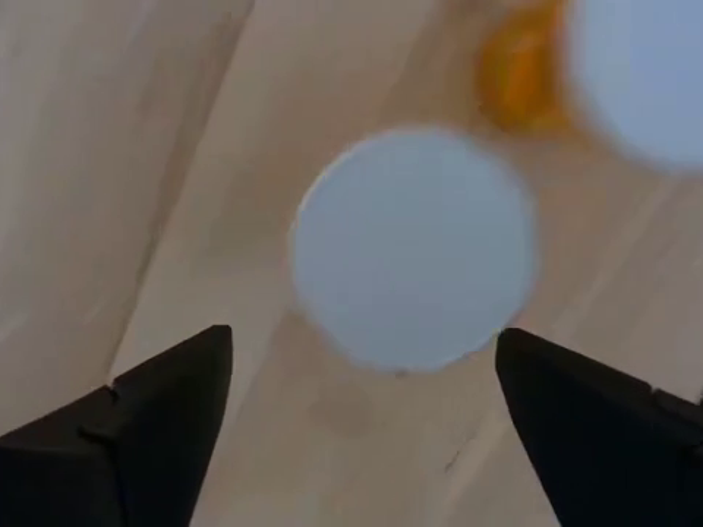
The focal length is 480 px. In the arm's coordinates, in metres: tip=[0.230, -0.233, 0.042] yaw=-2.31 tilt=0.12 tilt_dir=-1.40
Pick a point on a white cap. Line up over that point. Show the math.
White cap: at (415, 245)
Spot straight below the gripper: (372, 350)
Gap right in the image ≈ 0.005 m
Gap up in the image ≈ 0.027 m
Image right, in the arm's axes = (cos(yaw), sin(yaw)) = (cos(-2.31), sin(-2.31)) = (-0.674, -0.739)
Image up, in the arm's axes = (-sin(yaw), cos(yaw)) = (0.739, -0.674)
Move = gap right × image right + gap up × image up = 0.005 × (-0.674, -0.739) + 0.027 × (0.739, -0.674) = (0.017, -0.022) m
Target = tip + move = (0.230, -0.233) + (0.017, -0.022) = (0.247, -0.255) m
Length of the move = √(0.017² + (-0.022)²) = 0.028 m
Already lined up (within 0.02 m)? 0.028 ≥ 0.02, so no
